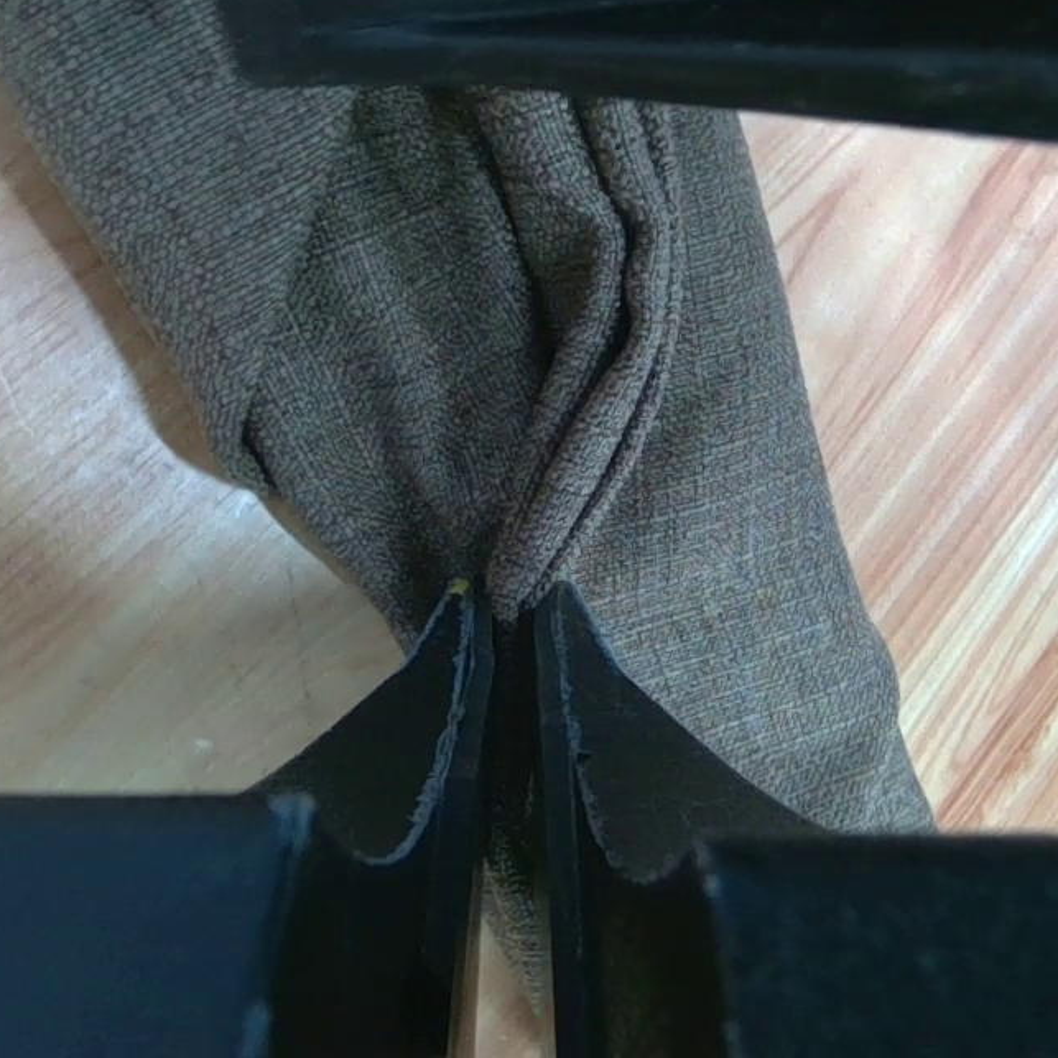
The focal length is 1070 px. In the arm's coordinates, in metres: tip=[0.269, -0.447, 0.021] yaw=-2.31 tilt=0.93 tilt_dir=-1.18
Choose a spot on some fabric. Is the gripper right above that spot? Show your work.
Fabric: at (450, 278)
Where the gripper would land: (479, 600)
Offset right in the image ≈ -0.010 m
Offset up in the image ≈ 0.045 m
Image right, in the arm's axes = (cos(yaw), sin(yaw)) = (cos(-2.31), sin(-2.31)) = (-0.674, -0.739)
Image up, in the arm's axes = (-sin(yaw), cos(yaw)) = (0.739, -0.674)
Move = offset right × image right + offset up × image up = -0.010 × (-0.674, -0.739) + 0.045 × (0.739, -0.674) = (0.040, -0.023) m
Goal = tip + move = (0.269, -0.447) + (0.040, -0.023) = (0.309, -0.470) m
Length of the move = √(0.040² + (-0.023)²) = 0.046 m
Lined up (within 0.02 m)? 0.046 ≥ 0.02, so no
